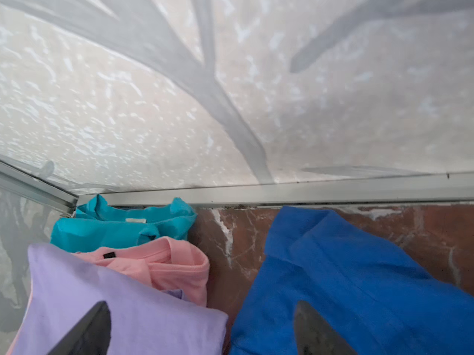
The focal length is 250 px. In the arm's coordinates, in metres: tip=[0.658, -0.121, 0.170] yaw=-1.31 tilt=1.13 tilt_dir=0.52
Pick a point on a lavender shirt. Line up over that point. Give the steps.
Lavender shirt: at (134, 336)
Where the gripper would land: (281, 335)
Error right in the image ~ -0.105 m
Error up in the image ~ 0.001 m
Image right, in the arm's axes = (cos(yaw), sin(yaw)) = (cos(-1.31), sin(-1.31)) = (0.258, -0.966)
Image up, in the arm's axes = (-sin(yaw), cos(yaw)) = (0.966, 0.258)
Move = error right * image right + error up * image up = -0.105 * (0.258, -0.966) + 0.001 * (0.966, 0.258) = (-0.026, 0.102) m
Target = tip + move = (0.658, -0.121) + (-0.026, 0.102) = (0.632, -0.019) m
Length of the move = sqrt((-0.026)**2 + 0.102**2) = 0.105 m
Lined up before moving (within 0.02 m)? 0.105 >= 0.02, so no
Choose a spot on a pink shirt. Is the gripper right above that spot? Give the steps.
Pink shirt: at (173, 260)
Where the gripper would land: (281, 335)
Error right in the image ~ -0.094 m
Error up in the image ~ 0.064 m
Image right, in the arm's axes = (cos(yaw), sin(yaw)) = (cos(-1.31), sin(-1.31)) = (0.258, -0.966)
Image up, in the arm's axes = (-sin(yaw), cos(yaw)) = (0.966, 0.258)
Move = error right * image right + error up * image up = -0.094 * (0.258, -0.966) + 0.064 * (0.966, 0.258) = (0.038, 0.107) m
Target = tip + move = (0.658, -0.121) + (0.038, 0.107) = (0.696, -0.014) m
Length of the move = sqrt(0.038**2 + 0.107**2) = 0.114 m
Lined up (within 0.02 m)? 0.114 >= 0.02, so no
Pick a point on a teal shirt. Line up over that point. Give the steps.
Teal shirt: at (116, 229)
Where the gripper would land: (281, 335)
Error right in the image ~ -0.188 m
Error up in the image ~ 0.117 m
Image right, in the arm's axes = (cos(yaw), sin(yaw)) = (cos(-1.31), sin(-1.31)) = (0.258, -0.966)
Image up, in the arm's axes = (-sin(yaw), cos(yaw)) = (0.966, 0.258)
Move = error right * image right + error up * image up = -0.188 * (0.258, -0.966) + 0.117 * (0.966, 0.258) = (0.065, 0.212) m
Target = tip + move = (0.658, -0.121) + (0.065, 0.212) = (0.723, 0.091) m
Length of the move = sqrt(0.065**2 + 0.212**2) = 0.222 m
Lined up before moving (within 0.02 m)? 0.222 >= 0.02, so no
